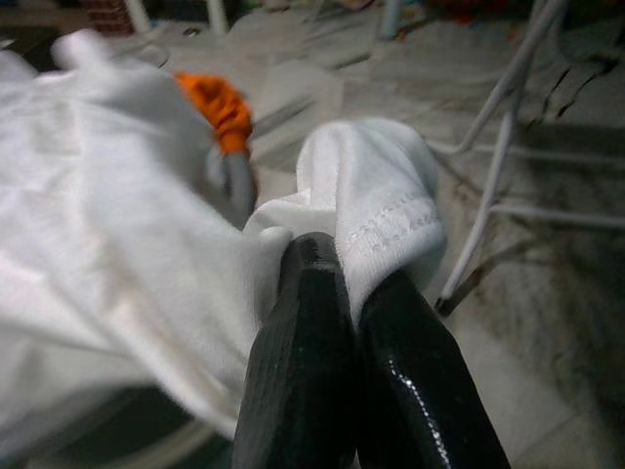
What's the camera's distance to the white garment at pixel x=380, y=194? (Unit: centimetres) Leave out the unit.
7.8
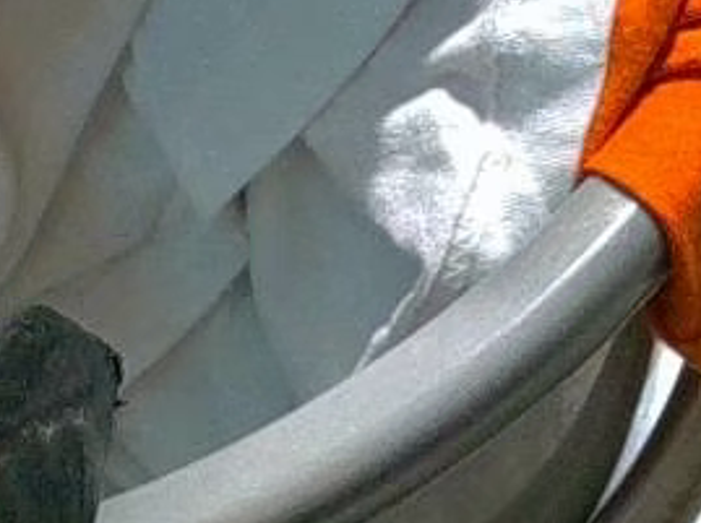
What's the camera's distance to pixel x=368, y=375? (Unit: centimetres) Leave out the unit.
13.1
